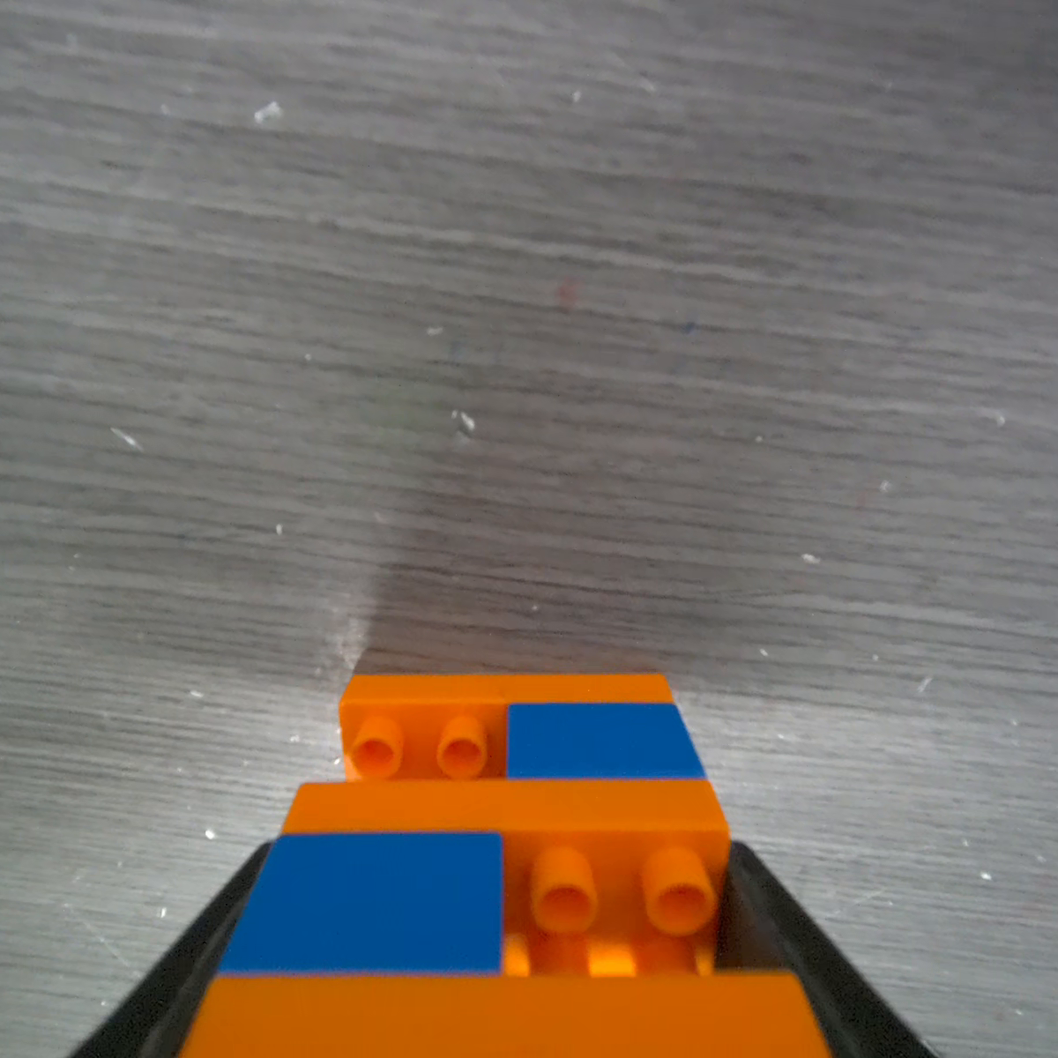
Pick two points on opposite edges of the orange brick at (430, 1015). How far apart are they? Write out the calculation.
Real span ≈ 5.9 cm
Edge pixels: (197, 1015), (812, 1015)
Apparent span = 812 - 197 = 615 px
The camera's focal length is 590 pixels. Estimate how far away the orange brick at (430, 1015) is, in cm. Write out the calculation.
Depth = focal length * real span / apparent span = 590 * 5.9 / 615 = 5.7 cm
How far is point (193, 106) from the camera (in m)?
0.092
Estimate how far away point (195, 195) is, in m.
0.096
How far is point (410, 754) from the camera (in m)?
0.106
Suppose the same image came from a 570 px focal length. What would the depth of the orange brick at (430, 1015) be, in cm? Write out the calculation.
Depth = focal length * real span / apparent span = 570 * 5.9 / 615 = 5.5 cm
